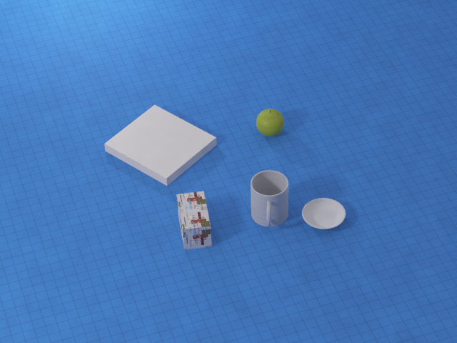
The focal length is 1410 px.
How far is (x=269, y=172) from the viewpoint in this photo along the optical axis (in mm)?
3416

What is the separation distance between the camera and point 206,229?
3334mm

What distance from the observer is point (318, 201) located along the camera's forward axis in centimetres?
345.2

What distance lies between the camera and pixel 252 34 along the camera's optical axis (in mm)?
3973

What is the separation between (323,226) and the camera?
134.20 inches

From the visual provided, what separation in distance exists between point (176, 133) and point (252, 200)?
35.0cm

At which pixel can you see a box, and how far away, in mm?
[194, 220], 3343 mm

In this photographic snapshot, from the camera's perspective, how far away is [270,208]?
3348mm

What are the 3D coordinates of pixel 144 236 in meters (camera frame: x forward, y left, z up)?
(3.409, 0.202, -0.156)

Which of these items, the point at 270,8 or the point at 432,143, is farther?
the point at 270,8

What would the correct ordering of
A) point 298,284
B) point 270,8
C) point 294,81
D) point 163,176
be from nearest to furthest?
point 298,284
point 163,176
point 294,81
point 270,8

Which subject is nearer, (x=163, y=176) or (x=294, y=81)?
(x=163, y=176)

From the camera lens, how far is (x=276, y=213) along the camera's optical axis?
3.392 metres

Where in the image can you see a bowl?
(323, 214)

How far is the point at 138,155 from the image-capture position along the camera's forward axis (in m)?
3.580

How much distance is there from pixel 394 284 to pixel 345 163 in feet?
1.388

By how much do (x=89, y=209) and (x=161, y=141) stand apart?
0.904ft

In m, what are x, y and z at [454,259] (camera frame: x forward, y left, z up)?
(3.325, -0.532, -0.206)

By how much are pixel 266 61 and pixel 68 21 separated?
59.7 cm
